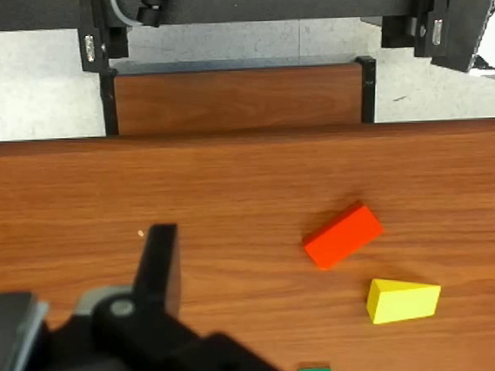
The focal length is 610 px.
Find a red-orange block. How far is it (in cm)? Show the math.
Pixel: (349, 231)
Edges: (311, 257), (374, 215)
Span in pixels = sqrt((374 - 311)^2 + (257 - 215)^2) = 76 px
Physical span: about 6.2 cm
Depth = focal length * physical span / span in pixels = 610 * 6.2 / 76 = 49.8 cm
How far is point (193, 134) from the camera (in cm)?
50.2
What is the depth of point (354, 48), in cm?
122.8
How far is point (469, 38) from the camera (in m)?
0.485
